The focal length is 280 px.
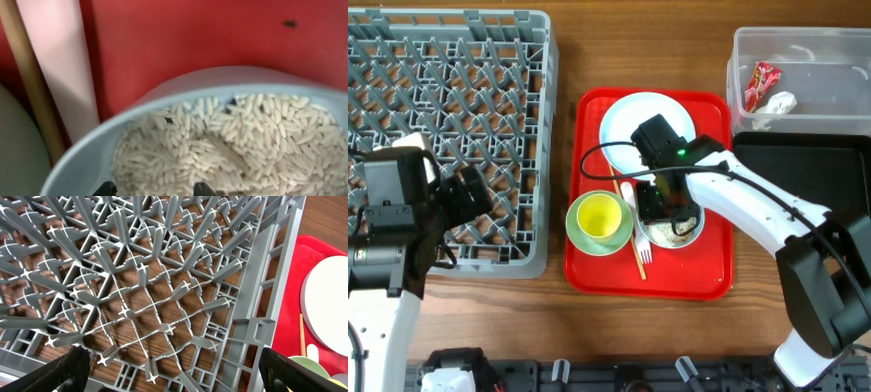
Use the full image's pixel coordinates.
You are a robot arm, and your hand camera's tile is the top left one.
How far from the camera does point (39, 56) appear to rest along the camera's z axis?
9.8 cm

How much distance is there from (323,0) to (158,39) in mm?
54

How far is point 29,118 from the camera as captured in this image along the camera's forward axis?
11.4 cm

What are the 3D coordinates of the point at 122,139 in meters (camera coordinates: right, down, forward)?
(-0.021, 0.017, 0.107)

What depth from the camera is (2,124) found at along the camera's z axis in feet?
0.311

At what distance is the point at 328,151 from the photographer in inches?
4.09

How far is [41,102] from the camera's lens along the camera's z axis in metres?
0.107

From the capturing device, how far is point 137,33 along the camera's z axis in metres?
0.097

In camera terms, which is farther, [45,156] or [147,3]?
[45,156]

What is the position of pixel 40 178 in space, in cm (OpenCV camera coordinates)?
(-5.4, 3.3, 10.8)

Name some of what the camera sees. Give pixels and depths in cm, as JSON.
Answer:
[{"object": "rice scraps", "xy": [258, 155], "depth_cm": 10.6}, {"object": "white fork", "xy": [56, 44], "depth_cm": 9.4}]

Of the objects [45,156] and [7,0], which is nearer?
[7,0]

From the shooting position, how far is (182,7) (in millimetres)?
92

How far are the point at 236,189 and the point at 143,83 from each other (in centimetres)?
5.6

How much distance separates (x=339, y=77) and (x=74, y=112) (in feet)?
0.323

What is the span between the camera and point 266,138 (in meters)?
0.103

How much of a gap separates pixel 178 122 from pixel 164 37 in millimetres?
32
